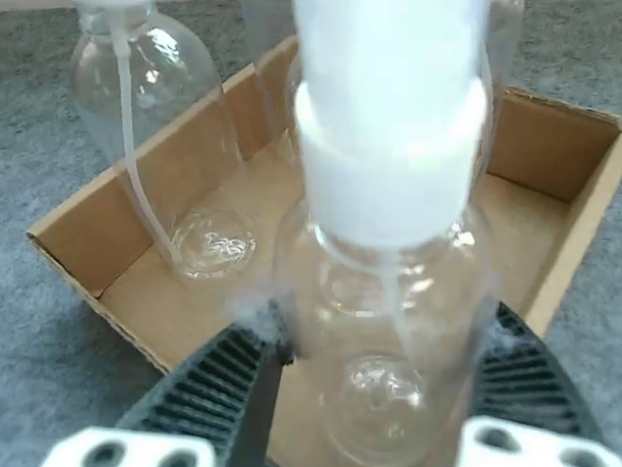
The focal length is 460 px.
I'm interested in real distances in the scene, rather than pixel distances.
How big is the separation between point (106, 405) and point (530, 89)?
243 millimetres

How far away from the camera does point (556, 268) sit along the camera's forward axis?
4.90 inches

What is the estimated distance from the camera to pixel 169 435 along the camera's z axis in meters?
0.082

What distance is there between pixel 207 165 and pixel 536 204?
133 mm

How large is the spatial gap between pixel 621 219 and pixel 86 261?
209mm

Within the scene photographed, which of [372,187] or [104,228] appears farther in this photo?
[104,228]

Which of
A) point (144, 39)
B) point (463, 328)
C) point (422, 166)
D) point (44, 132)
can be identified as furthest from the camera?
point (44, 132)

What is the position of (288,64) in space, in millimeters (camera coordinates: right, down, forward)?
(-9, -66, 182)

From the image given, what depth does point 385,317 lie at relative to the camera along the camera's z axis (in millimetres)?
90

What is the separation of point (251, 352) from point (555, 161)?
0.468 ft

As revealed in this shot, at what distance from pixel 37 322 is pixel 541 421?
0.595ft

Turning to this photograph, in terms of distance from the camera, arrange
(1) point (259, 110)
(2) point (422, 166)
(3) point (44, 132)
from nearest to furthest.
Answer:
1. (2) point (422, 166)
2. (1) point (259, 110)
3. (3) point (44, 132)

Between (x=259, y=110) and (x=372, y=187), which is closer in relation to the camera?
(x=372, y=187)

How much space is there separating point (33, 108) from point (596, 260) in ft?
1.017

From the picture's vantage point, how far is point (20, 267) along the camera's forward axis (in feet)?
0.661

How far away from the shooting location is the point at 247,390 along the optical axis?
9.5 centimetres

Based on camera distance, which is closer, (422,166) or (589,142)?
(422,166)

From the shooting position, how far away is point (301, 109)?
0.227 ft

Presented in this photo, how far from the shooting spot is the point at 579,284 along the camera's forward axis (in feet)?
0.549

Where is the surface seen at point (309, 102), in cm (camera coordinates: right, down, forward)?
(0.0, -1.9, 6.7)

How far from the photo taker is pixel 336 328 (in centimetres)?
9.3

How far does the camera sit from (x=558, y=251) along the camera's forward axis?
13.5 centimetres

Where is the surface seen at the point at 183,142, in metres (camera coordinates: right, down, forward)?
(-0.040, -0.029, 0.145)
